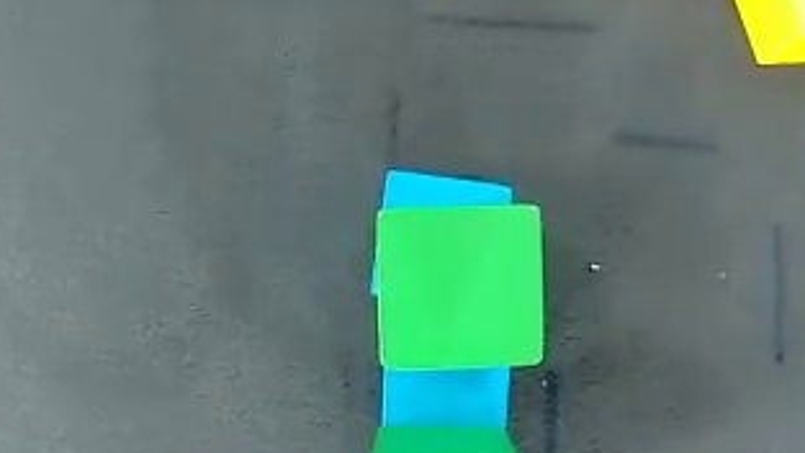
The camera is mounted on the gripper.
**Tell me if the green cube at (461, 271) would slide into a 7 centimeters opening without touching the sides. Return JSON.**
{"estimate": true}

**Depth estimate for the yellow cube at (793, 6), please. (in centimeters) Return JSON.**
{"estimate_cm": 13}

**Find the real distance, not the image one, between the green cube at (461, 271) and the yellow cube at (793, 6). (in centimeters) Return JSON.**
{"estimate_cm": 14}

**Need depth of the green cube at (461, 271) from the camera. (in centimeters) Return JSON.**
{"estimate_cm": 10}

